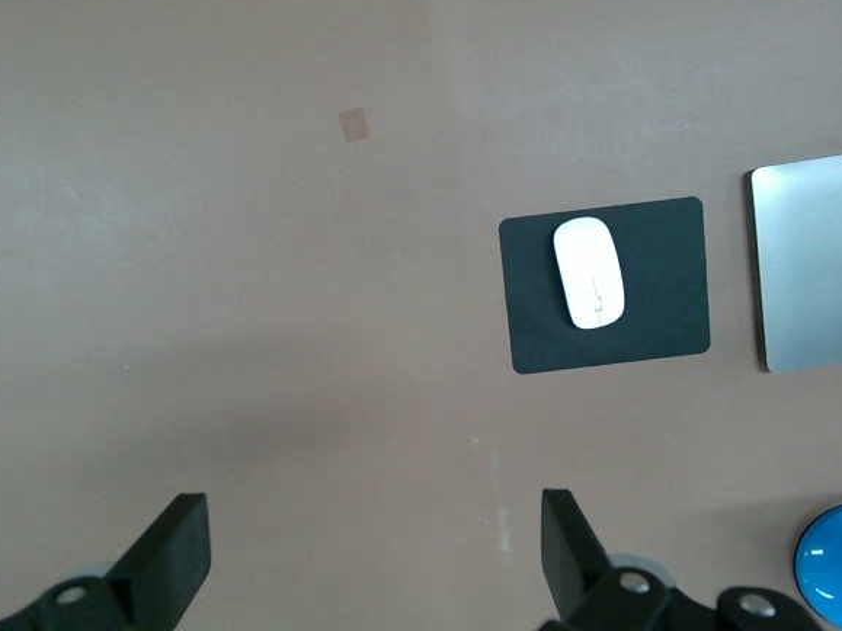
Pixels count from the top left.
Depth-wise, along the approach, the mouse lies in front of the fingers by 40.0cm.
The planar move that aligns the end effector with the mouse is 18.0cm to the right and 6.9cm up.
